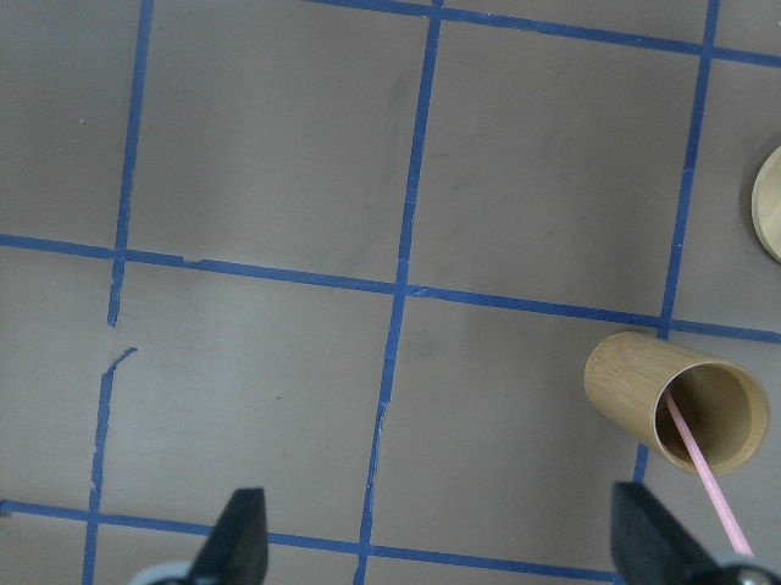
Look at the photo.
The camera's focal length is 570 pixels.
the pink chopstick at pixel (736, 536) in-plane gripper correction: 19.4 cm right and 10.8 cm down.
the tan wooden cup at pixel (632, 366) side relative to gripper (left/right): Right.
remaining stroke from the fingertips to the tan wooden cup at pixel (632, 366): 26.8 cm.
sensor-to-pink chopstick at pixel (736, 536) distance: 33.8 cm.
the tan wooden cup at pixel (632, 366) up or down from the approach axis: Down.
